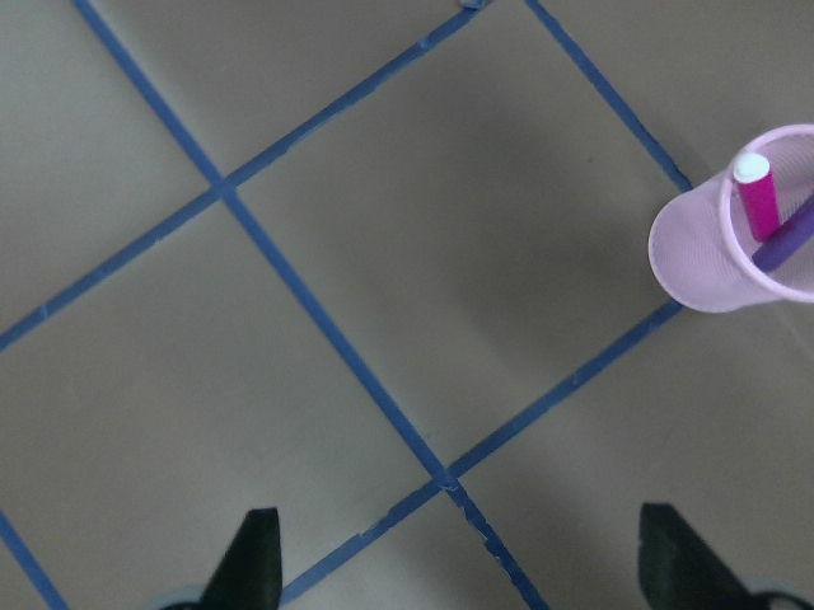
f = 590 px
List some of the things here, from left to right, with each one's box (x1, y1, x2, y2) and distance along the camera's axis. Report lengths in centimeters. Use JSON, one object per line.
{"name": "pink cup", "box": [649, 125, 814, 313], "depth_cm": 30.9}
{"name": "pink marker", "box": [734, 152, 780, 241], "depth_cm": 27.2}
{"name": "purple marker", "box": [752, 194, 814, 272], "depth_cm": 32.2}

